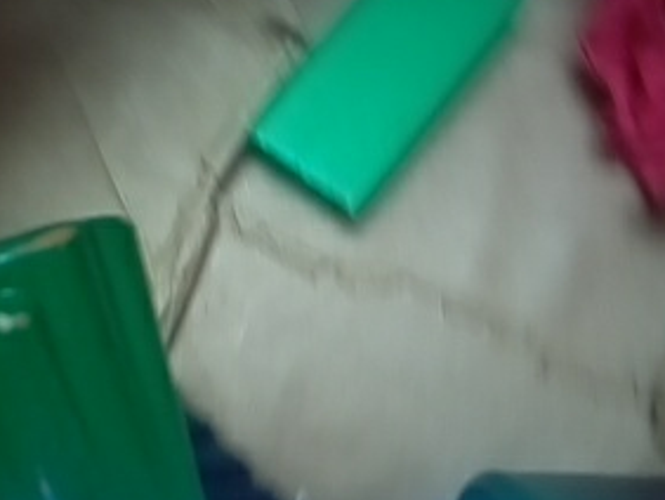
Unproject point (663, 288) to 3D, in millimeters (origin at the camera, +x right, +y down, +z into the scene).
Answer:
(72, 9, 180)

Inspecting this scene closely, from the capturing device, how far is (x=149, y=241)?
173mm

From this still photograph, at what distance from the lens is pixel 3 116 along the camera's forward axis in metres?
0.176

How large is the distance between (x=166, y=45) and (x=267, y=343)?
7.2cm

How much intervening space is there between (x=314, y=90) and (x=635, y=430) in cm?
10.1

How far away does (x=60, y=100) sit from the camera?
0.177 metres

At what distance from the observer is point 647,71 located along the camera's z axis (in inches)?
6.65

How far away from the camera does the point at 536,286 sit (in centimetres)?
17.9

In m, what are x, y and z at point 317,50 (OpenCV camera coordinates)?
(-0.003, -0.044, 0.174)

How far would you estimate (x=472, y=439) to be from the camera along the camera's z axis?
17.3 centimetres

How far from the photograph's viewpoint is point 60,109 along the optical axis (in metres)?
0.177

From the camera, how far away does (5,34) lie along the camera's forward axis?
178 millimetres

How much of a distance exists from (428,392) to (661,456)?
51 millimetres

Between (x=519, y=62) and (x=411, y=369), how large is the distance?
0.241 ft

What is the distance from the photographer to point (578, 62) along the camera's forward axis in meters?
0.184

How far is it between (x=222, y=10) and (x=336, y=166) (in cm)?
4.6

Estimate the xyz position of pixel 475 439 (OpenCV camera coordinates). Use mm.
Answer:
(31, 41, 174)

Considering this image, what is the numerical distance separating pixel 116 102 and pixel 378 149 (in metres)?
0.061
